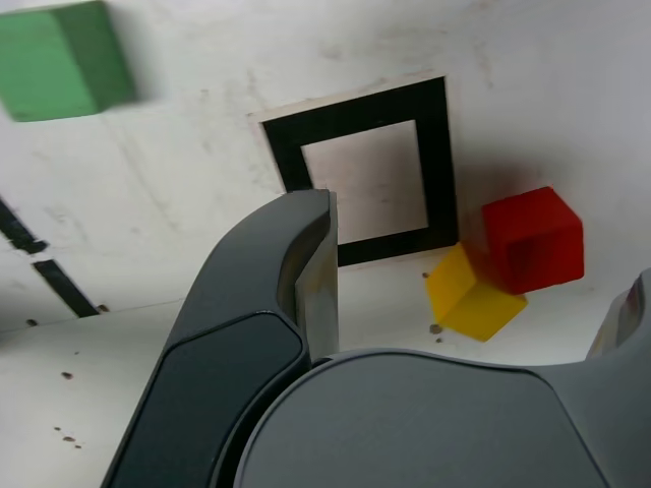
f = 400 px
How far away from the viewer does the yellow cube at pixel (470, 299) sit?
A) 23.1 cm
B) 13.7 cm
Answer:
A
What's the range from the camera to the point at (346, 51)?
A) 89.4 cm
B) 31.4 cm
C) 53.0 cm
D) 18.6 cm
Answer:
D
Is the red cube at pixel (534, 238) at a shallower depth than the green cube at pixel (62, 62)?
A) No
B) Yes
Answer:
A
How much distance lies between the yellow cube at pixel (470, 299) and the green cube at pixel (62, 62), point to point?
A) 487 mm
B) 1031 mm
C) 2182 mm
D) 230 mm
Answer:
D
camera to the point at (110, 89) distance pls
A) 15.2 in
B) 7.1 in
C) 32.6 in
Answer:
B
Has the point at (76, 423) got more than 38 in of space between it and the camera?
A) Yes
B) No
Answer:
B
